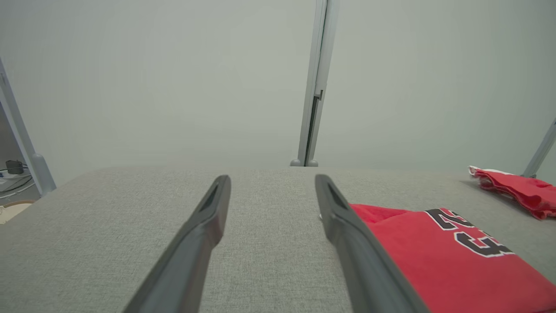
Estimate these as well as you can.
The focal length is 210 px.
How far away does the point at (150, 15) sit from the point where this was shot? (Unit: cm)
58
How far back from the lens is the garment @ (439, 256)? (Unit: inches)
9
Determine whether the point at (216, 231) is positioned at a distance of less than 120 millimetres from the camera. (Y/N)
Y
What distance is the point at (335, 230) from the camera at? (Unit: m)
0.08
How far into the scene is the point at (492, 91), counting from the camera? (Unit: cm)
76
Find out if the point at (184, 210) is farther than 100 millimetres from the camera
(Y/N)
Y
